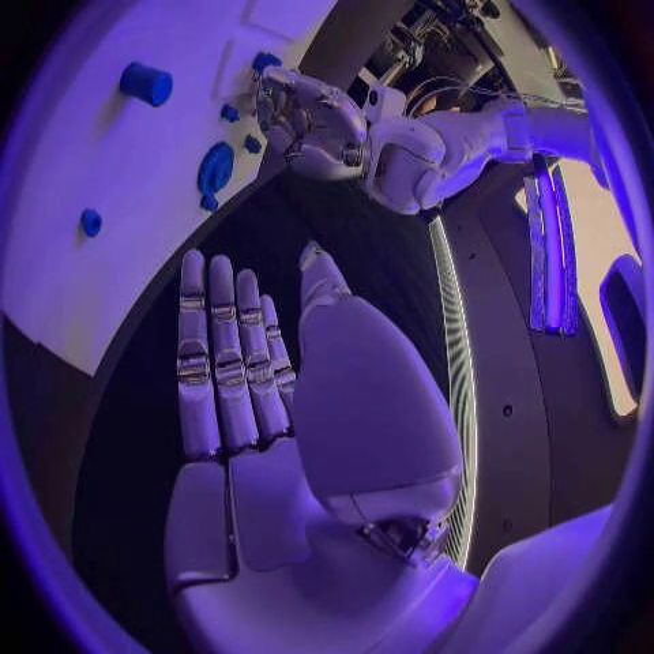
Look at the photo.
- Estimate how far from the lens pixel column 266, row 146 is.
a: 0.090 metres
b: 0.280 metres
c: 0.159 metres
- b
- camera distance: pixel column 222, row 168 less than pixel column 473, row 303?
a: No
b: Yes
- b
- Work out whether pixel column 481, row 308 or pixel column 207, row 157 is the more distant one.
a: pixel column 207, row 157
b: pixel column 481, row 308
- b
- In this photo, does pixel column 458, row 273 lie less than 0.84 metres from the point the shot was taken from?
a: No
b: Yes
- a
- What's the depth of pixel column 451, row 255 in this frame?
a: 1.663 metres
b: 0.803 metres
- a
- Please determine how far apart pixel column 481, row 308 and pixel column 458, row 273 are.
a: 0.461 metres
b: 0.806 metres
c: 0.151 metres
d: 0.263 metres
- a
